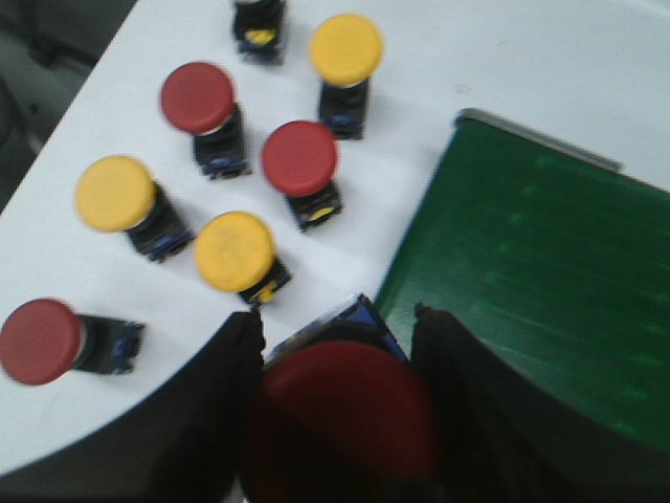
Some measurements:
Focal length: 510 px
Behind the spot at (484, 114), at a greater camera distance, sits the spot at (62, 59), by 0.953 meters.
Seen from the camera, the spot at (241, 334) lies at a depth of 0.111 meters.
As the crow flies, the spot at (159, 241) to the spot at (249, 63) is 0.138 meters.
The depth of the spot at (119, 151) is 0.337 meters.
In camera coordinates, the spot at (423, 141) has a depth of 0.328 meters.
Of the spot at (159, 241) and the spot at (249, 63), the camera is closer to the spot at (159, 241).
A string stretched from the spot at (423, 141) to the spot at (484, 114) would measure 0.076 meters.
